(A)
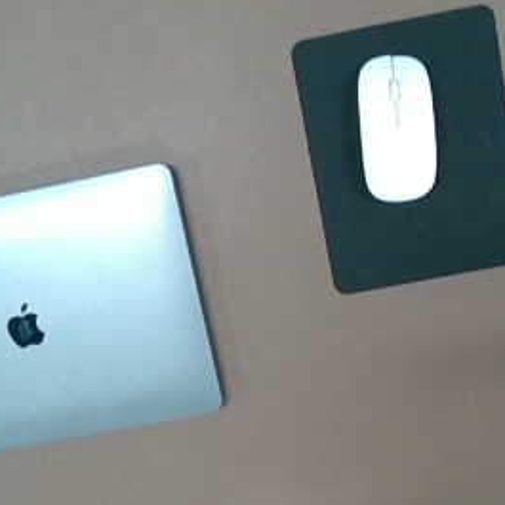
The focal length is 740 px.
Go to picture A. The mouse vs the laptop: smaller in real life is the mouse.
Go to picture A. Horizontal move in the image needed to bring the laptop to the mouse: right.
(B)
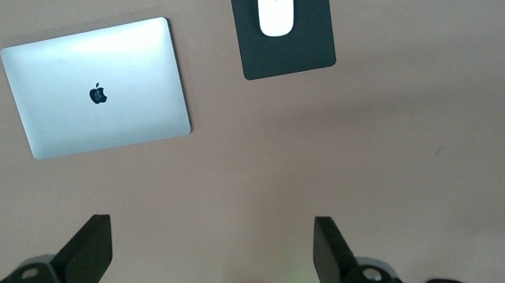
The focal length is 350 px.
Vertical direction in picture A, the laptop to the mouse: up.
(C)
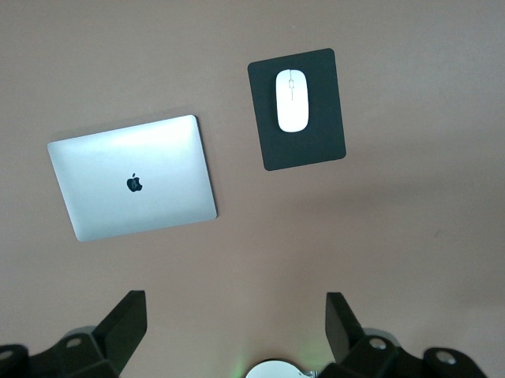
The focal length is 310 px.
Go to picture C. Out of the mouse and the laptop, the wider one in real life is the laptop.
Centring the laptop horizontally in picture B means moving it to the right.
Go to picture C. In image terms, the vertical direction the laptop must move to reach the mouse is up.
